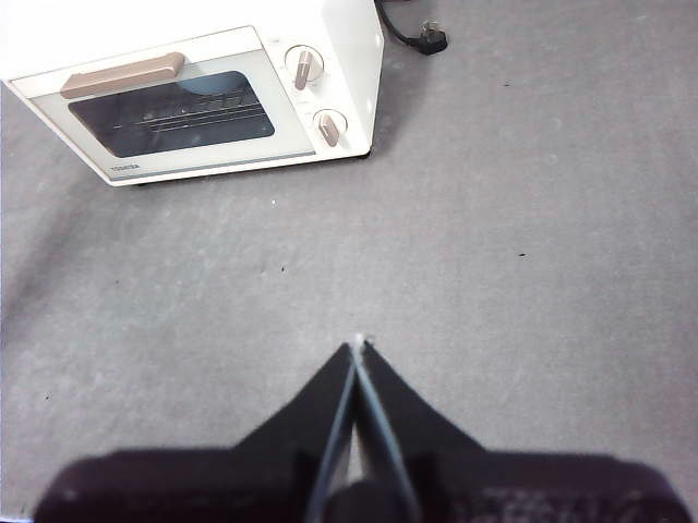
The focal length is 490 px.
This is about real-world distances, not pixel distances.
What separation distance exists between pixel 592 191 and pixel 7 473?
0.644 metres

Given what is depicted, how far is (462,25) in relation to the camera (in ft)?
2.226

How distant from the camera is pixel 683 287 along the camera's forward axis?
40.8cm

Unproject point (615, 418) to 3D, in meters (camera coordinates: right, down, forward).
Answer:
(0.193, 0.119, 0.370)

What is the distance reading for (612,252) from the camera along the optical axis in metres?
0.442

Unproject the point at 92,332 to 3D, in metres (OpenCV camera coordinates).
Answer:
(-0.300, 0.083, 0.559)

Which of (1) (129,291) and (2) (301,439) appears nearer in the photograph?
(2) (301,439)

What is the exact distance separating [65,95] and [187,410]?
1.104ft

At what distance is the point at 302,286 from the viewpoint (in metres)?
0.516

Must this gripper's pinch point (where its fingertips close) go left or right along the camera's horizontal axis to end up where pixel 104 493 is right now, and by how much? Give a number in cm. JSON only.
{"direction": "left", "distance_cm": 2.7}

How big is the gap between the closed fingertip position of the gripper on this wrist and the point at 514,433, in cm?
30.0

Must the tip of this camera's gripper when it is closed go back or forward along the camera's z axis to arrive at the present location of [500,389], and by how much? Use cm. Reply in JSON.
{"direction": "forward", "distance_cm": 27.2}

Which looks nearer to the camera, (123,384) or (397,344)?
(397,344)

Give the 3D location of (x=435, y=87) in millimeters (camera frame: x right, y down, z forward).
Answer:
(99, -219, 626)

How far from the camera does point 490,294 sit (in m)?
0.452

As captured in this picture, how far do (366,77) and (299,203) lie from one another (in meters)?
0.162

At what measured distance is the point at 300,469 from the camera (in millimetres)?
61

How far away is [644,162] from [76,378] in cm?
62.4

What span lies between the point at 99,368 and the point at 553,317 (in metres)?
0.461

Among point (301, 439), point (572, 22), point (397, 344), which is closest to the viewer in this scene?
point (301, 439)

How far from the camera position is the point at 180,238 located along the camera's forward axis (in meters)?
0.604

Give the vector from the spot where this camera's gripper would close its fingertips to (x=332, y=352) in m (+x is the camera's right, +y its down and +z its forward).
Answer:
(-0.024, 0.062, 0.332)

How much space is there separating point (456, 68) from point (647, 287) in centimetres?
36.7

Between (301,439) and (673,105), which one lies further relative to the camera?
(673,105)

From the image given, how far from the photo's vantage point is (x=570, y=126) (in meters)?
0.531

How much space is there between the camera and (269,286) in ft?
1.732

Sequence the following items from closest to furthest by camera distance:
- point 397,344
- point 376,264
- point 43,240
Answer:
point 397,344 → point 376,264 → point 43,240
